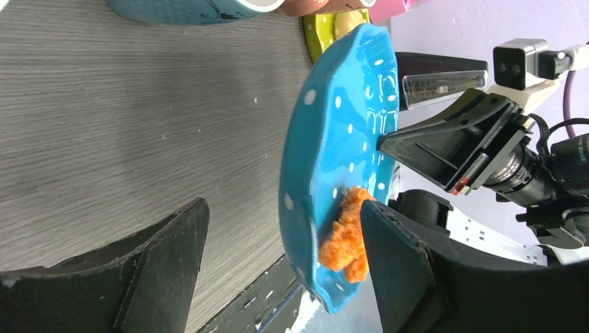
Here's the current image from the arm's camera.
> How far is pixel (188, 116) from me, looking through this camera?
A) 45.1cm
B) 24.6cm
B) 24.6cm
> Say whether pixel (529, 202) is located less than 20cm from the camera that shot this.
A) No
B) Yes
A) No
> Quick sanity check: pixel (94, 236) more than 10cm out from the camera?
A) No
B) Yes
B) Yes
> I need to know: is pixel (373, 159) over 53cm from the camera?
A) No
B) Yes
A) No
